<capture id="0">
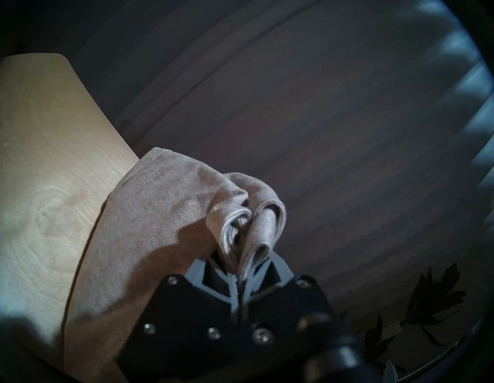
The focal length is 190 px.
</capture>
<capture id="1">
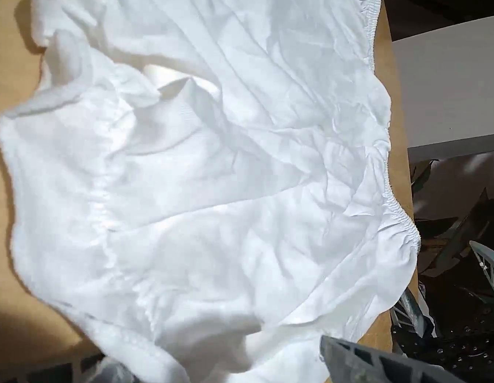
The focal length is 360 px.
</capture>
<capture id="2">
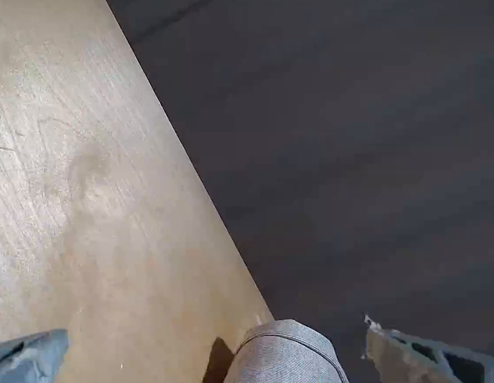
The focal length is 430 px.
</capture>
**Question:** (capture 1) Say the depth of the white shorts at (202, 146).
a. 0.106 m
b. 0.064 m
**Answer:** a. 0.106 m

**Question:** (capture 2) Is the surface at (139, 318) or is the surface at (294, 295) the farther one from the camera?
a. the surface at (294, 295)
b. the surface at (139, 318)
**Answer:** a. the surface at (294, 295)

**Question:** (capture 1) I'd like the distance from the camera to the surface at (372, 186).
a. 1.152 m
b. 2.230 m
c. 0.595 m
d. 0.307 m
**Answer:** d. 0.307 m

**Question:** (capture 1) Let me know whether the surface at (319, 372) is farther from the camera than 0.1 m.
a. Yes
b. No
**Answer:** a. Yes

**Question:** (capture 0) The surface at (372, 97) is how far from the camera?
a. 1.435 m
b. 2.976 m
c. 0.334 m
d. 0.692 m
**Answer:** d. 0.692 m

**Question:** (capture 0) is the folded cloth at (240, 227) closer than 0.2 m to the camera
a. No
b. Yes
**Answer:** b. Yes

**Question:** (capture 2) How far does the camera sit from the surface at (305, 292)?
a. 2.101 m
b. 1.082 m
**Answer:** b. 1.082 m

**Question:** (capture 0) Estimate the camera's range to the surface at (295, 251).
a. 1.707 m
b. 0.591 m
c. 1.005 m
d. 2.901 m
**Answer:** c. 1.005 m

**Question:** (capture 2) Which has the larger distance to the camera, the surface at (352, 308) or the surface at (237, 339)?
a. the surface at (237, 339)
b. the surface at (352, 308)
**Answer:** b. the surface at (352, 308)

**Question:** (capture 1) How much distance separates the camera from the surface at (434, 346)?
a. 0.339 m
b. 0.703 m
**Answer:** a. 0.339 m

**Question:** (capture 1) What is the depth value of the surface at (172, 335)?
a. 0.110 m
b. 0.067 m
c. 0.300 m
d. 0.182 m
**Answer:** a. 0.110 m

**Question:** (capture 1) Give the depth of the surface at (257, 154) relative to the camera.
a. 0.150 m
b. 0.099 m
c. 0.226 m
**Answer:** a. 0.150 m

